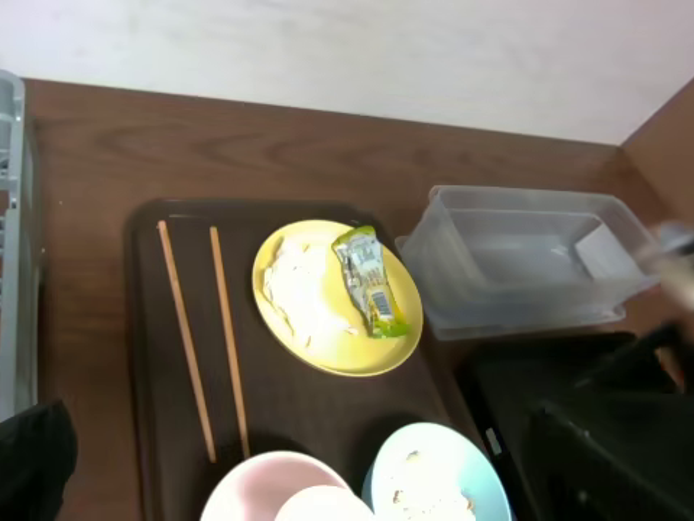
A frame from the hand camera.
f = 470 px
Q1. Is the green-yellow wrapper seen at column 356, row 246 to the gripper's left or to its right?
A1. right

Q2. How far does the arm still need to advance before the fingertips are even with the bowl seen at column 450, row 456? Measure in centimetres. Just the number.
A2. 22.1

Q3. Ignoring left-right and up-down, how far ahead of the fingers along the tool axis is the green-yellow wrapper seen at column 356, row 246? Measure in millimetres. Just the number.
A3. 394

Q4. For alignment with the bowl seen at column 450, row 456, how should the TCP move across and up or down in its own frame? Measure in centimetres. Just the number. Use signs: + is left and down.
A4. -13.7, 26.0

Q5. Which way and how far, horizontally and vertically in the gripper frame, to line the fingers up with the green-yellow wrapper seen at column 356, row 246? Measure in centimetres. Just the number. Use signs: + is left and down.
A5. -6.7, 13.8

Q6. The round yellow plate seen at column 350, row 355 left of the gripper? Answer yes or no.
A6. no

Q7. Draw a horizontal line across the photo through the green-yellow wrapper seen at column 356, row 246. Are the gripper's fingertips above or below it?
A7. below

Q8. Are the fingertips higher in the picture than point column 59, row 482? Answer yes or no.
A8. yes

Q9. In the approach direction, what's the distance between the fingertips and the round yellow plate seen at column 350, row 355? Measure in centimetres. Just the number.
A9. 29.9

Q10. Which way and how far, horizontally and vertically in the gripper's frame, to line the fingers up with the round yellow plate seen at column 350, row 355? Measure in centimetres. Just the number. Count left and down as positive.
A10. -5.5, 21.0

